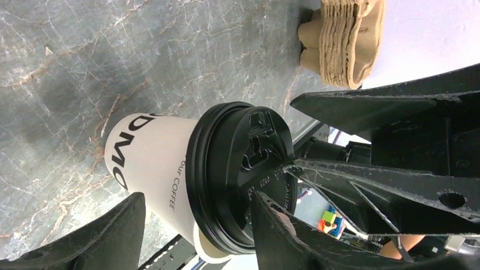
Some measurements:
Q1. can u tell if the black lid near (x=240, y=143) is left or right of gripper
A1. right

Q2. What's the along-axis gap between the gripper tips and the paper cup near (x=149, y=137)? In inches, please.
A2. about 1.8 inches

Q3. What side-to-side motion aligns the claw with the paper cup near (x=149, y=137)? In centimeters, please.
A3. left by 3.0 centimeters

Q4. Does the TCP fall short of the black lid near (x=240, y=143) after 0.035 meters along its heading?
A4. no

